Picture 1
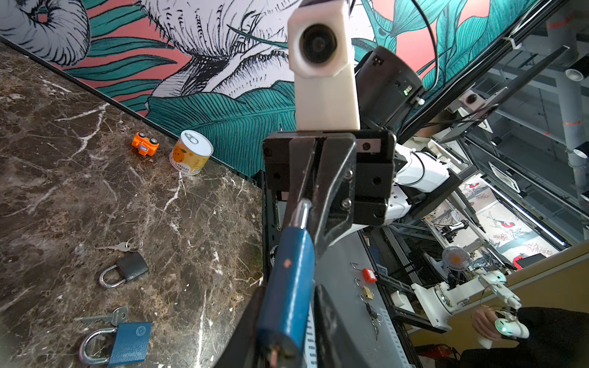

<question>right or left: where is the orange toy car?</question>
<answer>left</answer>
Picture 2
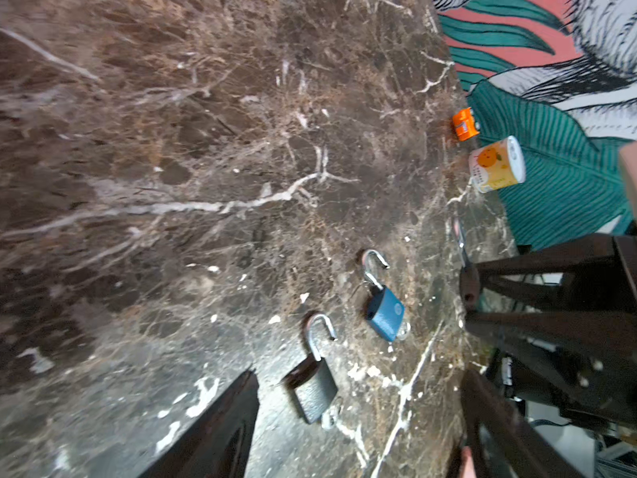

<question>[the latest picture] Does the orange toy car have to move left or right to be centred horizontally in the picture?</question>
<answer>left</answer>
